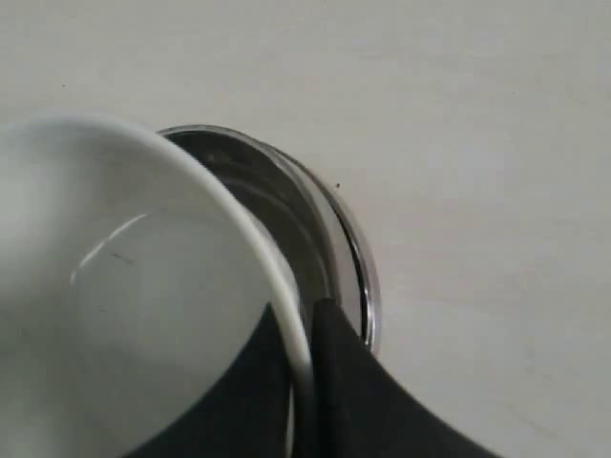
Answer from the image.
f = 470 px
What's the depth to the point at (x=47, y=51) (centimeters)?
32.3 cm
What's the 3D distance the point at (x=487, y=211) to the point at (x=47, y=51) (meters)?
0.300 m
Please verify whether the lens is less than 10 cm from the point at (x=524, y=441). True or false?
false
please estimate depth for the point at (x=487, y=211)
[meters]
0.213 m
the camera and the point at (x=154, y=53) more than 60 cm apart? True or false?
false
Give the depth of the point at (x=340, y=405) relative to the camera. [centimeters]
7.2 cm
